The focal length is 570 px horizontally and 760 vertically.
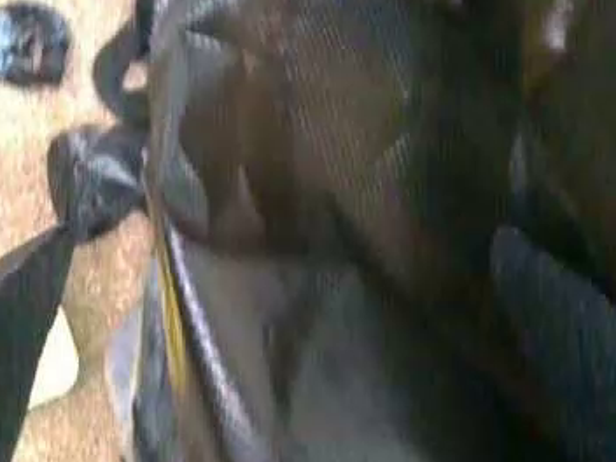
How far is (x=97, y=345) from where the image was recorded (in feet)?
1.146

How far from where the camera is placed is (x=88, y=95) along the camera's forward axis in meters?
0.400

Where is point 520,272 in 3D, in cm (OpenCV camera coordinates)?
(4.4, 0.7, 12.4)

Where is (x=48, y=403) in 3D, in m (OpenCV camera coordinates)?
(-0.158, 0.079, 0.327)

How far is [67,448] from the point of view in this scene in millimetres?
324

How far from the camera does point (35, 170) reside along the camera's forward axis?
0.371 meters

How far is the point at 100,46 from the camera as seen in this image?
416 mm

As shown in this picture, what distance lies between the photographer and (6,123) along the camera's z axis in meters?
0.374

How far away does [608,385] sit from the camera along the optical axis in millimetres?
100

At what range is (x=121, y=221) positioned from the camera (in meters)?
0.383

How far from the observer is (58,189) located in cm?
36.9
